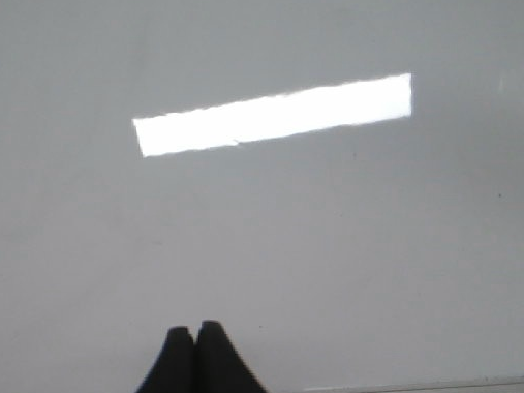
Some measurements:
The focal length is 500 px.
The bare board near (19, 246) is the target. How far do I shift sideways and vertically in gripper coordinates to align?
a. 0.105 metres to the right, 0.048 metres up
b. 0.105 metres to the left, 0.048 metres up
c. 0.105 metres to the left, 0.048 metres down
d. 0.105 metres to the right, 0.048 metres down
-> c
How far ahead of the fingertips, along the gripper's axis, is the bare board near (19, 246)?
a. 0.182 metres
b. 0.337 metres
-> a
